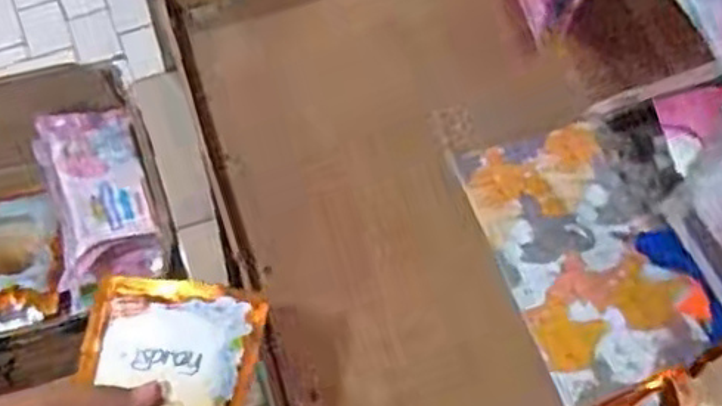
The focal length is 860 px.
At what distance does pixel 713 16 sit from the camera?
324mm

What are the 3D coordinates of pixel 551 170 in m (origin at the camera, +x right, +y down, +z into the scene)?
(0.170, -0.028, 0.789)

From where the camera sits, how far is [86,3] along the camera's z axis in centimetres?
199.4

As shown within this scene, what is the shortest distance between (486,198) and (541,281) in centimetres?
9.2

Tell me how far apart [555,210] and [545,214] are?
0.034 ft

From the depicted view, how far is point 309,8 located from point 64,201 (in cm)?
31.6

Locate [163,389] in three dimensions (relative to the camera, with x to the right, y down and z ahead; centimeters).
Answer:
(-11.9, 11.1, 50.3)

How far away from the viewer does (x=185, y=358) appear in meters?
0.518

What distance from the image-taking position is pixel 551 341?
28.24 inches

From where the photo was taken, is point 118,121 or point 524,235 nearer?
point 524,235

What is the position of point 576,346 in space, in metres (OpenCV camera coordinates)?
(0.176, 0.118, 0.711)

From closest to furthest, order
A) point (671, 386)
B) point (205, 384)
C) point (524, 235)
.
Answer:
point (205, 384) → point (671, 386) → point (524, 235)

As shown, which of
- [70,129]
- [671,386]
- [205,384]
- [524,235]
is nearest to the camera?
[205,384]

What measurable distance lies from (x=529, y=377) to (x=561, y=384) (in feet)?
0.086

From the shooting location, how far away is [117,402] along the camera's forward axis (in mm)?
495

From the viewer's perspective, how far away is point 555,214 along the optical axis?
773 millimetres

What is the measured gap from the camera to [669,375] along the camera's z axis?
0.668 m

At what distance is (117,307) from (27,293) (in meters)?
0.357

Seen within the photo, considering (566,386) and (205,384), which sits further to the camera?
(566,386)

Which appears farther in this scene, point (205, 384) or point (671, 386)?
point (671, 386)

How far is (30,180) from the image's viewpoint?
0.967 metres

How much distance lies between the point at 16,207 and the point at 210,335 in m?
0.534

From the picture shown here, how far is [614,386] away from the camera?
69.1cm
